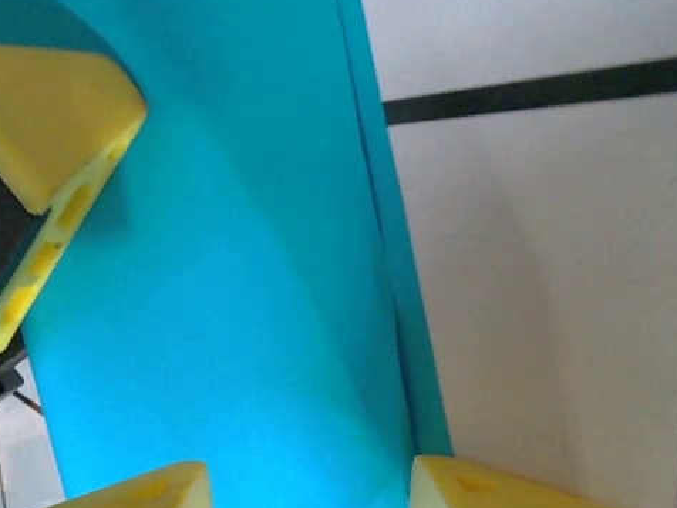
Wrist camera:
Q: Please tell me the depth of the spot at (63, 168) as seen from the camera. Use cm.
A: 10 cm.
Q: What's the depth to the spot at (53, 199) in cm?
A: 9 cm.
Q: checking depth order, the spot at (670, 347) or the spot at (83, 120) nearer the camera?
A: The spot at (670, 347).
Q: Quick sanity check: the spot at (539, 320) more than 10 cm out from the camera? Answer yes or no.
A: No.
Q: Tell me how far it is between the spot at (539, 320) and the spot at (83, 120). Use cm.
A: 9 cm.
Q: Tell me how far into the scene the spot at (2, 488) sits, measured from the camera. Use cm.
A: 28 cm.
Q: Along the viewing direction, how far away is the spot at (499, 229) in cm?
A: 8 cm.
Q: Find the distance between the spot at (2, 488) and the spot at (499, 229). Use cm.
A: 32 cm.
